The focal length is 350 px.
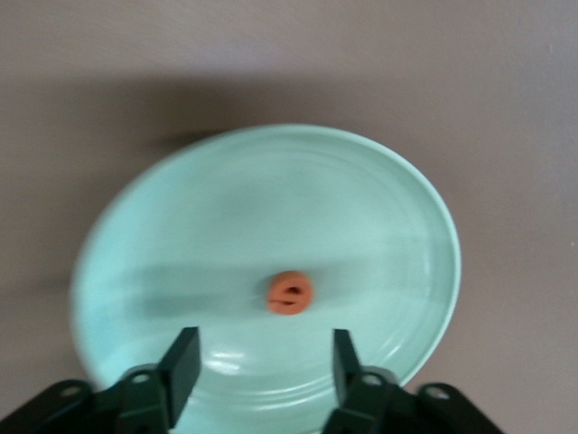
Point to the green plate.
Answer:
[163,235]

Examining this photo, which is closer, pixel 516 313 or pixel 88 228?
pixel 88 228

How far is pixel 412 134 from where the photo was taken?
7.19 inches

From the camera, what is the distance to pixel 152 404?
0.101 m

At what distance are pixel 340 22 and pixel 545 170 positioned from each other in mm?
152

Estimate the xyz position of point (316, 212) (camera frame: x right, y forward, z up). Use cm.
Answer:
(1.3, 18.5, 0.3)

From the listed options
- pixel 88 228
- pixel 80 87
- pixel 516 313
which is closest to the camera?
pixel 80 87

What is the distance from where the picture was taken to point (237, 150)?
15.4 centimetres

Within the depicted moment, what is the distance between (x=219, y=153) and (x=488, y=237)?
17.4cm

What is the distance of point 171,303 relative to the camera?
18.7 cm

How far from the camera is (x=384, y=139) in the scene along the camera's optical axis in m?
0.181

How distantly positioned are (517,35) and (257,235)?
0.542 feet

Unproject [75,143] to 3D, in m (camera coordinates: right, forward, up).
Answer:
(-0.096, 0.154, 0.033)

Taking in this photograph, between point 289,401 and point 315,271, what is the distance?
9.3cm

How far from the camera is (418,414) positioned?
102 mm

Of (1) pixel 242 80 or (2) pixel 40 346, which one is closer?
(1) pixel 242 80

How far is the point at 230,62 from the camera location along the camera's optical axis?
15.4 centimetres

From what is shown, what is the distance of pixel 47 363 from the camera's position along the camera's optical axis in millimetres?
194
